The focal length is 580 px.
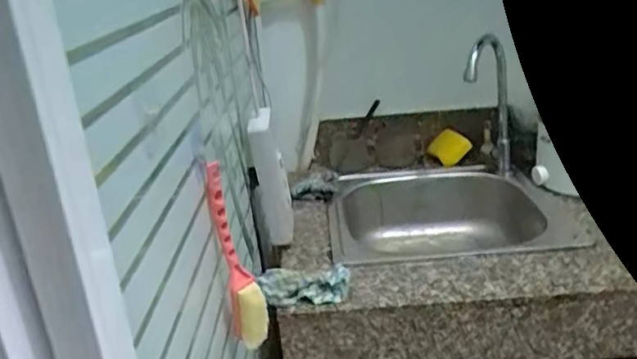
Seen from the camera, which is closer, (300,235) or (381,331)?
(381,331)

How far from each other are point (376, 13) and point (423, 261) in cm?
56.3

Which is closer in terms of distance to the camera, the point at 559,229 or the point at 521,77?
the point at 559,229

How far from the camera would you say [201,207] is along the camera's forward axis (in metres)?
0.582

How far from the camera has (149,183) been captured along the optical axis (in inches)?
16.95

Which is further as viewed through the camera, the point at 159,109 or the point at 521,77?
the point at 521,77

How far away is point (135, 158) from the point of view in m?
0.403

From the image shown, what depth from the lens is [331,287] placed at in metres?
0.820

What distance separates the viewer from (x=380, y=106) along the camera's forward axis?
131.3cm

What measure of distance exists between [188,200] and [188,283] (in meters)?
0.076

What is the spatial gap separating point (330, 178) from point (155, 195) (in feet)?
2.569

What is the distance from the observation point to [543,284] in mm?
815

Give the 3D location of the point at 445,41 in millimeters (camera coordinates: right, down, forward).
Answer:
(275, -298, 1253)

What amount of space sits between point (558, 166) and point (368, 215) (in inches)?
15.27

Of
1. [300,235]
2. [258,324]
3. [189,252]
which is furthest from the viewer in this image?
[300,235]

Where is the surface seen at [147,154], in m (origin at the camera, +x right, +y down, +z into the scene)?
(-0.126, -0.018, 0.430)

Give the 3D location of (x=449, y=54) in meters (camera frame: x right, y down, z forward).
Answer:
(0.286, -0.272, 1.265)

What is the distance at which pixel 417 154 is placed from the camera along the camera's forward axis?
1298mm

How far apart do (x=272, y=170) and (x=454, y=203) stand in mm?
484

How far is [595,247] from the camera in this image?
88.7 cm

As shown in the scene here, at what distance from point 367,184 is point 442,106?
0.924 feet

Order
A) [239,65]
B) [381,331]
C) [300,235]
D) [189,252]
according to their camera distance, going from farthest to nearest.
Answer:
[300,235], [239,65], [381,331], [189,252]

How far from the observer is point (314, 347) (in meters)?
0.808
